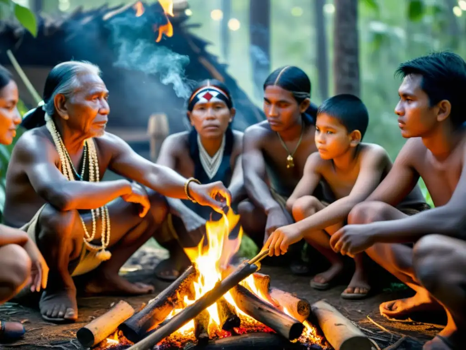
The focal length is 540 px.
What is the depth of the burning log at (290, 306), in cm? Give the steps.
Edges: (270, 290), (309, 315)
Real size ~ 27.7 cm
Size in pixels = sqrt((309 - 270)**2 + (315 - 290)**2) = 46 px
Depth = focal length * real size / size in pixels = 540 * 27.7 / 46 = 325.2 cm
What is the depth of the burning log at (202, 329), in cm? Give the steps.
Edges: (202, 310), (202, 345)
Real size ~ 19.0 cm
Size in pixels = 345 - 310 = 35 px
Depth = focal length * real size / size in pixels = 540 * 19.0 / 35 = 293.1 cm
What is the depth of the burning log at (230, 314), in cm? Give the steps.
Edges: (220, 298), (236, 327)
Real size ~ 19.4 cm
Size in pixels = sqrt((236 - 220)**2 + (327 - 298)**2) = 33 px
Depth = focal length * real size / size in pixels = 540 * 19.4 / 33 = 317.5 cm
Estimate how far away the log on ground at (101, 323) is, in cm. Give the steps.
Edges: (79, 342), (131, 306)
Real size ~ 36.9 cm
Size in pixels = sqrt((131 - 79)**2 + (342 - 306)**2) = 63 px
Depth = focal length * real size / size in pixels = 540 * 36.9 / 63 = 316.3 cm
